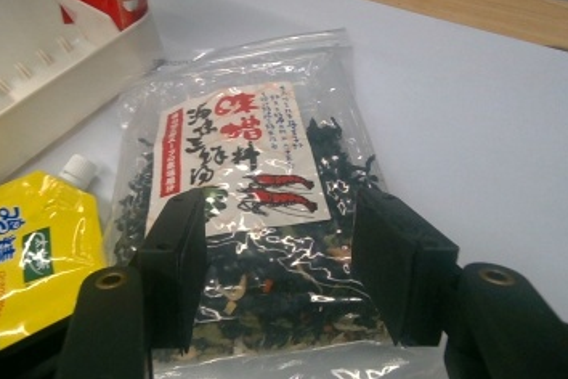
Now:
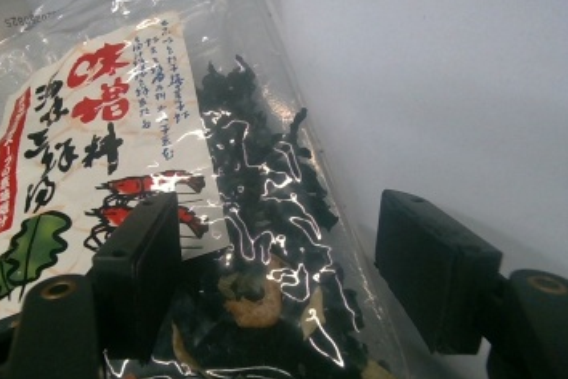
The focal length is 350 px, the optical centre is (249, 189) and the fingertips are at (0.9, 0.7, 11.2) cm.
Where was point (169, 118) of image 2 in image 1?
[289, 145]
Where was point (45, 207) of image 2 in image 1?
[207, 183]
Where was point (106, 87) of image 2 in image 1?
[244, 119]
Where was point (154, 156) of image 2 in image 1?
[281, 165]
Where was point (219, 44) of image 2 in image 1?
[316, 106]
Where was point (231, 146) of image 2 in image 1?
[329, 169]
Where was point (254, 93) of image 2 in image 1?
[342, 141]
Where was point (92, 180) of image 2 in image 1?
[240, 172]
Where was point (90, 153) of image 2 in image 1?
[237, 156]
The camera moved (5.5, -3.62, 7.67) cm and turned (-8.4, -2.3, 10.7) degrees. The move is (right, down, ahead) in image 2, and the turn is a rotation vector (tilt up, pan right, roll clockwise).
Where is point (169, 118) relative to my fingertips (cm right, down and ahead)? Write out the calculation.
Match in image 1: (289, 145)
Lens distortion: small
Without the rotation = (289, 145) rotated by (8.4, 2.3, -10.7) degrees = (291, 83)
Shift in x = 291 - 169 = 122 px
Pixels from centre = 291 - 249 = 42 px
Depth = (focal length * move right - pixels from centre * move ahead) / shift = (350 * 5.5 - 42 * 7.67) / 122 = (1925 - 322.14) / 122 = 1602.86 / 122 = 13.1 cm
Right of the camera = (x - centre x) * depth / focal length = (169 - 249) * 13.1 / 350 = -3.0 cm
Down from the camera = (y - centre y) * depth / focal length = (118 - 189) * 13.1 / 350 = -2.7 cm
From the fingertips = (right, down, depth) - fingertips = (-3.0, -2.7, 13.1) - (0.9, 0.7, 11.2) = (-3.9, -3.4, 1.9) cm
Would closing now pinch that exact spot? no
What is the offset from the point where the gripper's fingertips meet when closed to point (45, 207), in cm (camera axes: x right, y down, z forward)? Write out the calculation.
Match in image 1: (207, 183)
Lens distortion: small
Without the rotation = (207, 183) rotated by (8.4, 2.3, -10.7) degrees = (216, 138)
Shift in x = 216 - 45 = 171 px
Pixels from centre = 216 - 249 = -33 px
Depth = (focal length * move right - pixels from centre * move ahead) / shift = (350 * 5.5 - (-33) * 7.67) / 171 = (1925 - (-253.11)) / 171 = 2178.11 / 171 = 12.7 cm
Right of the camera = (x - centre x) * depth / focal length = (45 - 249) * 12.7 / 350 = -7.4 cm
Down from the camera = (y - centre y) * depth / focal length = (207 - 189) * 12.7 / 350 = 0.7 cm
From the fingertips = (right, down, depth) - fingertips = (-7.4, 0.7, 12.7) - (0.9, 0.7, 11.2) = (-8.3, 0.0, 1.5) cm
Would closing now pinch that exact spot? no
